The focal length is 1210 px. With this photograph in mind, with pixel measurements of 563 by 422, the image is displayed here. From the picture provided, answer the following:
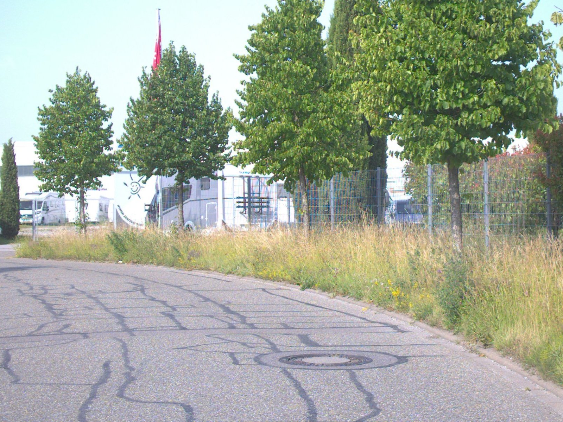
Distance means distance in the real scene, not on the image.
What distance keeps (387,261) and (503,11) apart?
4.64 metres

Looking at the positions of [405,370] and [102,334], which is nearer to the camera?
[405,370]

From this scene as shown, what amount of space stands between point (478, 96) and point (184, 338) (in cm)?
503

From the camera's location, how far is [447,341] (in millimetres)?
12732

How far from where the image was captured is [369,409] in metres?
8.63

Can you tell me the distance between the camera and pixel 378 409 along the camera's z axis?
8.58 metres

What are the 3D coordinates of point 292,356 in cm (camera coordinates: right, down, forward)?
(10, 137, 1145)

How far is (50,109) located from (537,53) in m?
23.7

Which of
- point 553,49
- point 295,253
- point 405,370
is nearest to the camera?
point 405,370

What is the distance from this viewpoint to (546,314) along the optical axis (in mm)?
10992

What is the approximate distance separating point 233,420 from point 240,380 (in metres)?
1.64

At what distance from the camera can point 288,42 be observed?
2388 cm

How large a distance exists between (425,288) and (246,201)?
25922 mm

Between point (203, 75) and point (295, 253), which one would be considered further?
point (203, 75)

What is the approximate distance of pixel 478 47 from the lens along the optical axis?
15.0 meters

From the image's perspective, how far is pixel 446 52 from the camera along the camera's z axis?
1511 cm

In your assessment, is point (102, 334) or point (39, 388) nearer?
point (39, 388)

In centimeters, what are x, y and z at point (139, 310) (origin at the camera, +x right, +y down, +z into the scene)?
(-190, 132, 1617)

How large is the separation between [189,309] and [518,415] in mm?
8382

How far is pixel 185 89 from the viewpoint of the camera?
30720 millimetres

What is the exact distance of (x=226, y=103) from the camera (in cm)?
3141

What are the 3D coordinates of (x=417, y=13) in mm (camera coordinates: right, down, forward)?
(1727, -2501, 15327)

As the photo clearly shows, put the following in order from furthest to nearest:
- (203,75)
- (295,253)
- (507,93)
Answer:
1. (203,75)
2. (295,253)
3. (507,93)
